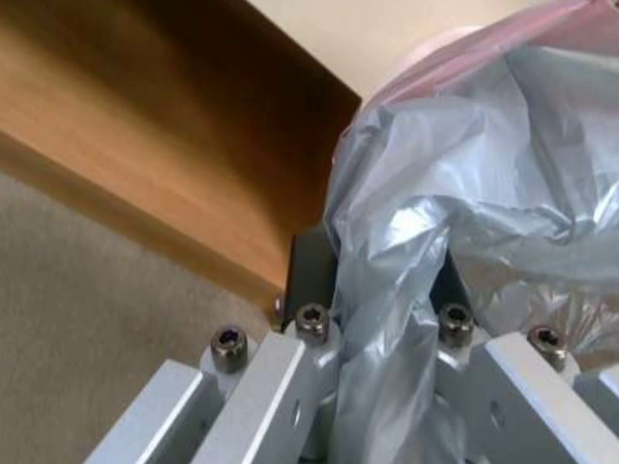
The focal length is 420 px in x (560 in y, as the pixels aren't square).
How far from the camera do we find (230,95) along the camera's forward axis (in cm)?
52.5

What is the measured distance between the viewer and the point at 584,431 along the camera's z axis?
0.221ft

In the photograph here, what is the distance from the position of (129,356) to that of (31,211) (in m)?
0.14

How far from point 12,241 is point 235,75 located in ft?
0.93

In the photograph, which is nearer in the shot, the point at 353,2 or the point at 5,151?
the point at 353,2

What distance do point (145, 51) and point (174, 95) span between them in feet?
0.16

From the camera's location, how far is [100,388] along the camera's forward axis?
0.39 metres

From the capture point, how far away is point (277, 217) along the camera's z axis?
503mm

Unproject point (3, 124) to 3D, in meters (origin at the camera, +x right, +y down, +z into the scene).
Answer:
(-0.259, -0.068, 0.355)

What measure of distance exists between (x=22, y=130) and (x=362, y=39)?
0.981 feet

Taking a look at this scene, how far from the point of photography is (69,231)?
1.388 ft

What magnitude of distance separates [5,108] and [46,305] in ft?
0.44

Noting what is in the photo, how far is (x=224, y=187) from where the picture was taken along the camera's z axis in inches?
18.54

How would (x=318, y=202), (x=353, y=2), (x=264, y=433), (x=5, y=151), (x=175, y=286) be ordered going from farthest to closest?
1. (x=318, y=202)
2. (x=175, y=286)
3. (x=5, y=151)
4. (x=353, y=2)
5. (x=264, y=433)

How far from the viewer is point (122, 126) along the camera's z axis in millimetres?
422

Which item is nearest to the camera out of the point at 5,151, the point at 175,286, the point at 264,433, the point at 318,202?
the point at 264,433

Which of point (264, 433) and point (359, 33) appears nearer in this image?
point (264, 433)

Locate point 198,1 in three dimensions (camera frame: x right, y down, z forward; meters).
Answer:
(-0.148, -0.232, 0.552)

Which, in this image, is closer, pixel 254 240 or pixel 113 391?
pixel 113 391

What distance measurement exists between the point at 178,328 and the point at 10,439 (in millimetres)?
158

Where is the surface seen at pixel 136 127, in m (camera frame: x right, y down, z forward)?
(-0.178, -0.081, 0.431)

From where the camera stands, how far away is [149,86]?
0.46 metres

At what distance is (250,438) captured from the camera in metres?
0.07
